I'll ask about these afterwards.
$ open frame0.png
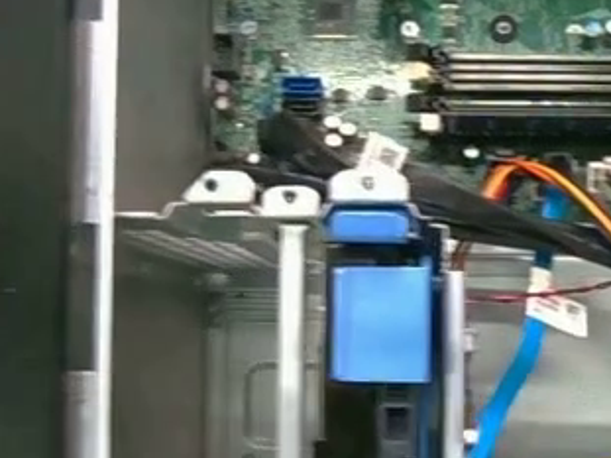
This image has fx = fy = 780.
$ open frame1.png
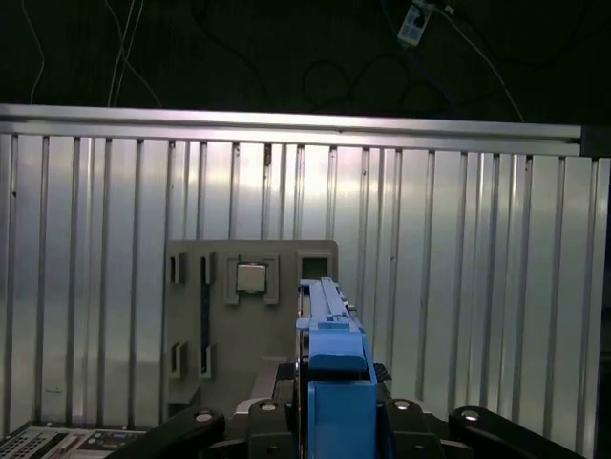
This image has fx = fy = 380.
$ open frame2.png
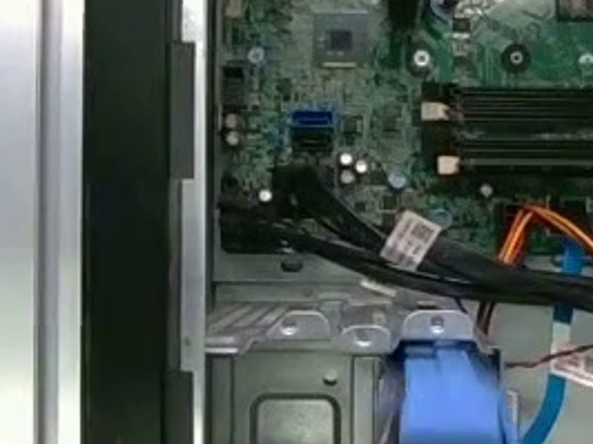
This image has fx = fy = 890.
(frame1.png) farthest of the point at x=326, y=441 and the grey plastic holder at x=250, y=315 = the grey plastic holder at x=250, y=315
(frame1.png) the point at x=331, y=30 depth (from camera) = 127 cm
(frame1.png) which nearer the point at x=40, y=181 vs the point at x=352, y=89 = the point at x=40, y=181
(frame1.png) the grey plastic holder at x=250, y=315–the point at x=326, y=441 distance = 35 cm
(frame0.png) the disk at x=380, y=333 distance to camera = 17 cm
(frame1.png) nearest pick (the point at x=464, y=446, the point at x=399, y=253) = the point at x=464, y=446
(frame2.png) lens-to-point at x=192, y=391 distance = 21 cm
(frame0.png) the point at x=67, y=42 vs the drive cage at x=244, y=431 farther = the drive cage at x=244, y=431
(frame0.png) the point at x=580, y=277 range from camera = 27 cm
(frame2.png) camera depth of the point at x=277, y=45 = 36 cm
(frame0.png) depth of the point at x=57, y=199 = 17 cm
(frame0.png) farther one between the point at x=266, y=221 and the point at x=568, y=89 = the point at x=568, y=89
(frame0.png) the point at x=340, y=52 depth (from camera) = 33 cm
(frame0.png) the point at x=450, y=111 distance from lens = 31 cm
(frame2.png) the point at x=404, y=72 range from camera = 36 cm
